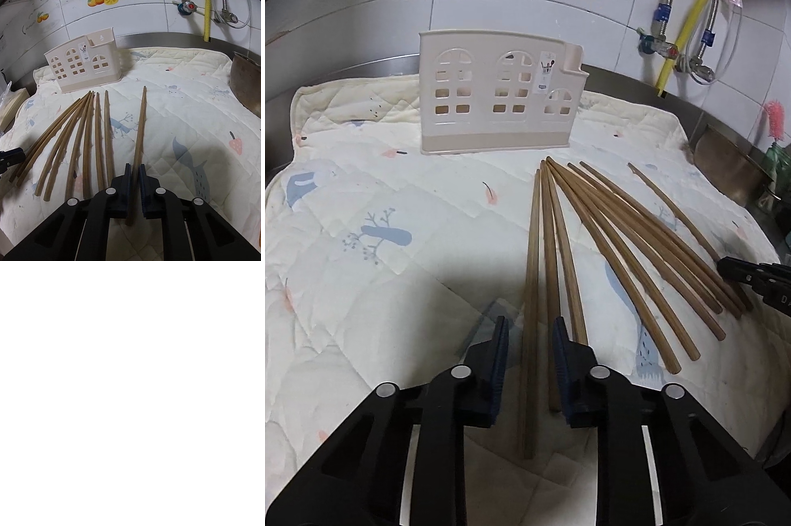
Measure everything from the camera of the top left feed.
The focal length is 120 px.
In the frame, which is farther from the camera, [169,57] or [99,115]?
[169,57]

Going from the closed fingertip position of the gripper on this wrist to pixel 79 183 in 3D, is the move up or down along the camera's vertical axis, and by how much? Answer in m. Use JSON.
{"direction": "down", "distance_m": 0.019}

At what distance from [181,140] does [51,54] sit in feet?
1.15

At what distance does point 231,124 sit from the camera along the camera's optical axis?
0.478ft

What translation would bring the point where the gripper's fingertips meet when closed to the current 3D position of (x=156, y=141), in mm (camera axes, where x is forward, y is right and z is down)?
(23, 28, -29)

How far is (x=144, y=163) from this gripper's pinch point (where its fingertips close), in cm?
1.4

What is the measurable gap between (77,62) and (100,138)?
0.21 meters

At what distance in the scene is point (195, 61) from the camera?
28.8cm

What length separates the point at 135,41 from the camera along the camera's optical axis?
297 mm

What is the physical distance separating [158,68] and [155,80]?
0.08m

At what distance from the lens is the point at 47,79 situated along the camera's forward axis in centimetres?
38.4

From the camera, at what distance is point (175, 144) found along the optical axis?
0.464 ft

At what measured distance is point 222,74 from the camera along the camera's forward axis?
0.27m

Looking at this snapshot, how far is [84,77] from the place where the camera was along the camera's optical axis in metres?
0.28

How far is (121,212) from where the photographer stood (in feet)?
0.19

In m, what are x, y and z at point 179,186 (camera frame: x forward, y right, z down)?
(0.106, 0.048, 0.055)

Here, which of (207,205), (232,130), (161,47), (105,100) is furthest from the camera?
(161,47)

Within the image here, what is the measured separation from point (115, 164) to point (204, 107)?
170 millimetres

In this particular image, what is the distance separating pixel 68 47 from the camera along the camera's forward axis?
21.4 cm

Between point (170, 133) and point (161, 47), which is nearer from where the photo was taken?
point (170, 133)

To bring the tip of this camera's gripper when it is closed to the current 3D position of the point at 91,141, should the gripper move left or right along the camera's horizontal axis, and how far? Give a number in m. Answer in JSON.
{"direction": "left", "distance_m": 0.059}

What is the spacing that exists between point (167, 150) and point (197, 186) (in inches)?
2.14

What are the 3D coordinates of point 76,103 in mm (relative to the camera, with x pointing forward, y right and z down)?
(246, -118, -58)

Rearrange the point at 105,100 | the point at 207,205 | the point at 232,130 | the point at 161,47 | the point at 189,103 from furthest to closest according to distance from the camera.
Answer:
the point at 161,47
the point at 105,100
the point at 189,103
the point at 232,130
the point at 207,205

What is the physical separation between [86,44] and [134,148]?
24.7 cm

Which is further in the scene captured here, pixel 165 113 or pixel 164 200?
pixel 165 113

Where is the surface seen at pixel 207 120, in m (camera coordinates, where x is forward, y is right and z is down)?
(0.160, 0.115, -0.017)
